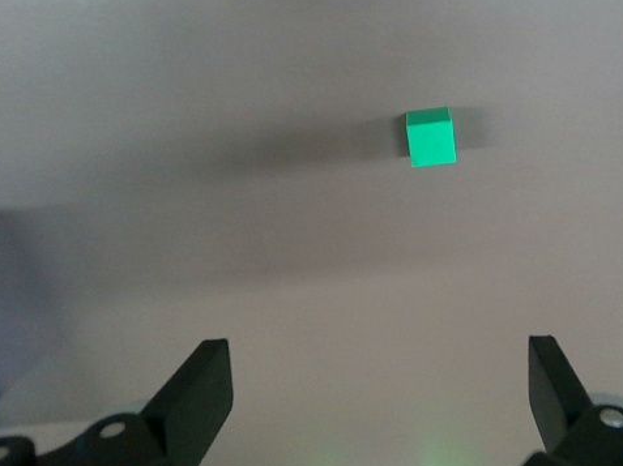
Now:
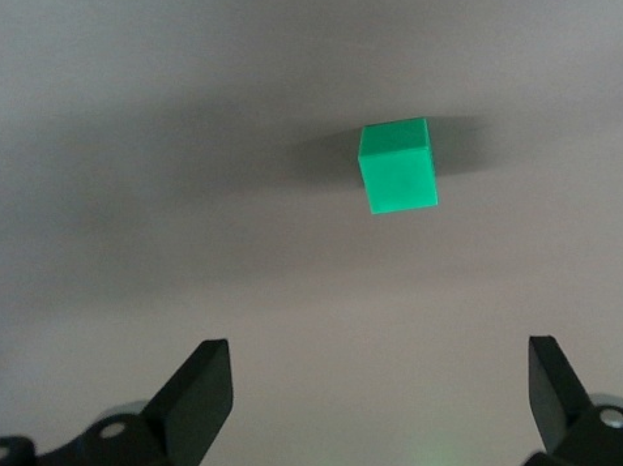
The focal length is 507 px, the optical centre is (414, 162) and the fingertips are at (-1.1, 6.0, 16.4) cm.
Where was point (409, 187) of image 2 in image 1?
[438, 149]
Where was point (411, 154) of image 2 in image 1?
[440, 125]
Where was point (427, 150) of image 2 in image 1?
[451, 124]
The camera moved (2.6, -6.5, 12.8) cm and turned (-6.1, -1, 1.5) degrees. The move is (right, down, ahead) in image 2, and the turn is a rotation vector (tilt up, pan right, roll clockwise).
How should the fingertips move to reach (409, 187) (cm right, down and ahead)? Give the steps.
Match in image 1: (438, 149)
Lens distortion: small
Without the rotation = (438, 149) rotated by (6.1, 1, -1.5) degrees = (446, 94)
Shift in y = 94 - 187 = -93 px
Pixels from centre = 94 - 162 = -68 px
Depth = (focal length × move down - pixels from centre × move ahead) / shift = (507 × (-6.5) - (-68) × 12.8) / (-93) = (-3295.5 - (-870.4)) / (-93) = -2425.1 / (-93) = 26.1 cm
Right of the camera = (x - centre x) × depth / focal length = (409 - 414) × 26.1 / 507 = -0.3 cm
Down from the camera = (y - centre y) × depth / focal length = (187 - 162) × 26.1 / 507 = 1.3 cm
From the fingertips = (right, down, depth) - fingertips = (-0.3, 1.3, 26.1) - (-1.1, 6.0, 16.4) = (0.8, -4.7, 9.7) cm
Between the fingers? no
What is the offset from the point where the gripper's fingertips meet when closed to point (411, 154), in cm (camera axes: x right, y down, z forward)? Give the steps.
Match in image 1: (440, 125)
Lens distortion: small
Without the rotation = (440, 125) rotated by (6.1, 1, -1.5) degrees = (448, 69)
Shift in y = 69 - 154 = -85 px
Pixels from centre = 69 - 162 = -93 px
Depth = (focal length × move down - pixels from centre × move ahead) / shift = (507 × (-6.5) - (-93) × 12.8) / (-85) = (-3295.5 - (-1190.4)) / (-85) = -2105.1 / (-85) = 24.8 cm
Right of the camera = (x - centre x) × depth / focal length = (411 - 414) × 24.8 / 507 = -0.1 cm
Down from the camera = (y - centre y) × depth / focal length = (154 - 162) × 24.8 / 507 = -0.4 cm
From the fingertips = (right, down, depth) - fingertips = (-0.1, -0.4, 24.8) - (-1.1, 6.0, 16.4) = (1.0, -6.4, 8.4) cm
Between the fingers? no
